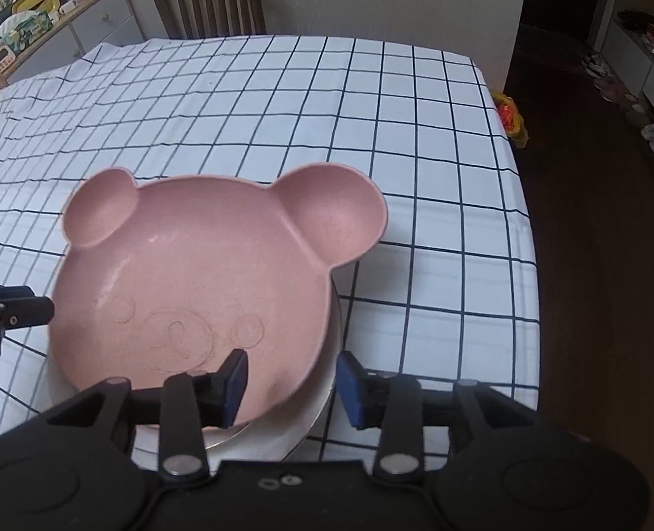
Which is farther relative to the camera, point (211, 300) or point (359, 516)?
point (211, 300)

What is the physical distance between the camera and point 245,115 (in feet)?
1.17

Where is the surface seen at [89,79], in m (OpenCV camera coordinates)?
(-0.389, -0.317, 0.462)

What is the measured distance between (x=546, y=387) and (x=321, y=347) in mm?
1004

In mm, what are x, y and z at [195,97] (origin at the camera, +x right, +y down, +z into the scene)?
(-152, -202, 385)

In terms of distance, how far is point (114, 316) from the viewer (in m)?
0.22

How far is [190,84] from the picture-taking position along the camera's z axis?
403 millimetres

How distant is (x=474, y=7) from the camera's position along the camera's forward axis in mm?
840

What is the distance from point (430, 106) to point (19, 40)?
3.466 ft

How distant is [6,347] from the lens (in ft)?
0.77

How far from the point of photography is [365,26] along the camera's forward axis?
98.2cm

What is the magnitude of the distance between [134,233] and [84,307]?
6.6cm

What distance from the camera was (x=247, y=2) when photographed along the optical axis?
864 millimetres

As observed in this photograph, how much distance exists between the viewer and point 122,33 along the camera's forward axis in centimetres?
93.4

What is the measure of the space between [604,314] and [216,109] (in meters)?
1.27

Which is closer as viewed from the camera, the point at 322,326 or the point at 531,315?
the point at 322,326
